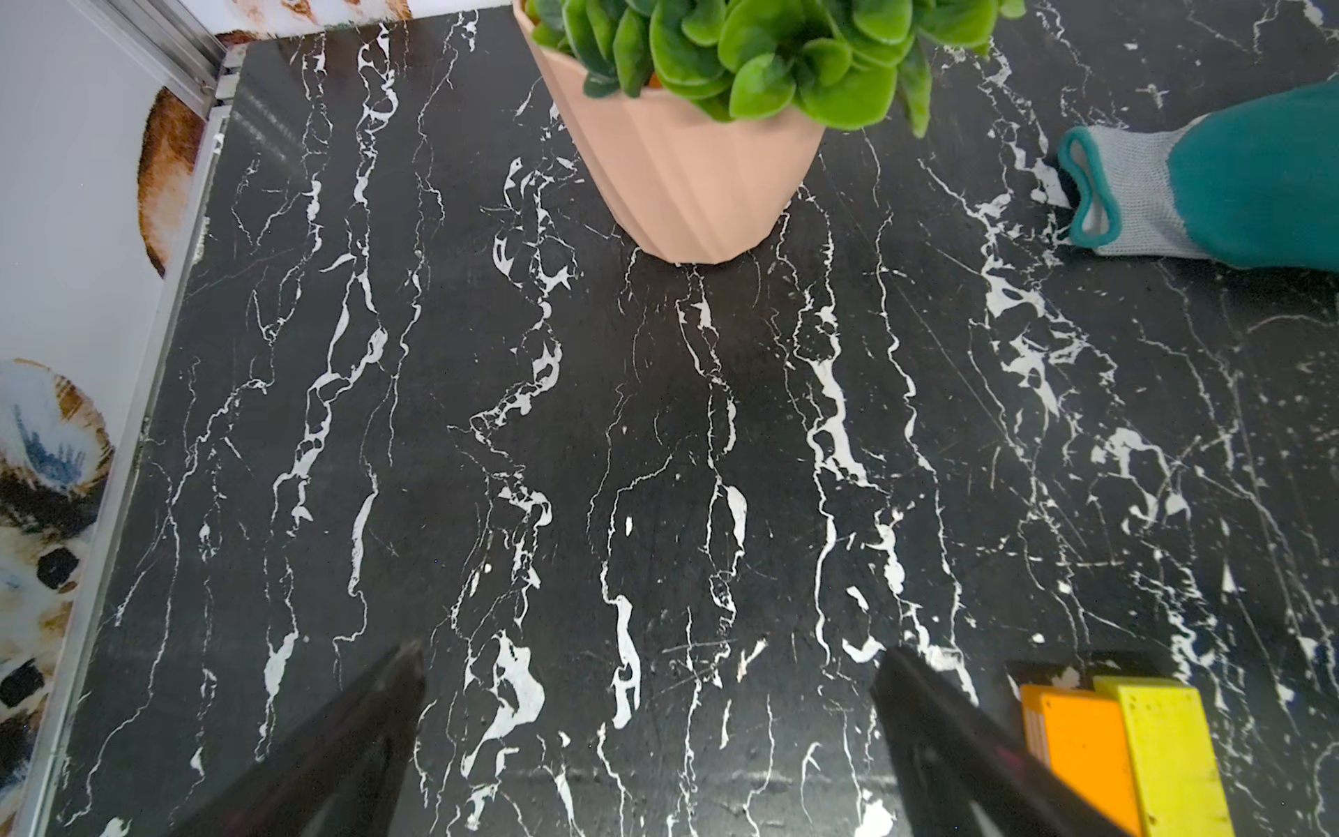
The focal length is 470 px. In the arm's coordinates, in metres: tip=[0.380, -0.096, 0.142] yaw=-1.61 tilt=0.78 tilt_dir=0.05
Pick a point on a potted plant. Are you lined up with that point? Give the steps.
Potted plant: at (699, 91)
Going straight down, the gripper lands at: (678, 614)
Offset right in the picture ≈ 0.013 m
Offset up in the picture ≈ 0.136 m
Picture right, in the arm's axes = (cos(yaw), sin(yaw)) = (cos(-1.61), sin(-1.61)) = (-0.039, -0.999)
Picture up, in the arm's axes = (-sin(yaw), cos(yaw)) = (0.999, -0.039)
Move = offset right × picture right + offset up × picture up = 0.013 × (-0.039, -0.999) + 0.136 × (0.999, -0.039) = (0.135, -0.018) m
New position = tip + move = (0.380, -0.096) + (0.135, -0.018) = (0.515, -0.114) m
Length of the move = √(0.135² + (-0.018)²) = 0.136 m
Lined up (within 0.02 m)? 0.136 ≥ 0.02, so no
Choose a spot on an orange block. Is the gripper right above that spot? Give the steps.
Orange block: at (1071, 722)
Going straight down, the gripper lands at: (678, 614)
Offset right in the picture ≈ 0.153 m
Offset up in the picture ≈ -0.035 m
Picture right, in the arm's axes = (cos(yaw), sin(yaw)) = (cos(-1.61), sin(-1.61)) = (-0.039, -0.999)
Picture up, in the arm's axes = (-sin(yaw), cos(yaw)) = (0.999, -0.039)
Move = offset right × picture right + offset up × picture up = 0.153 × (-0.039, -0.999) + (-0.035) × (0.999, -0.039) = (-0.041, -0.151) m
New position = tip + move = (0.380, -0.096) + (-0.041, -0.151) = (0.339, -0.247) m
Length of the move = √((-0.041)² + (-0.151)²) = 0.156 m
Lined up (within 0.02 m)? 0.156 ≥ 0.02, so no
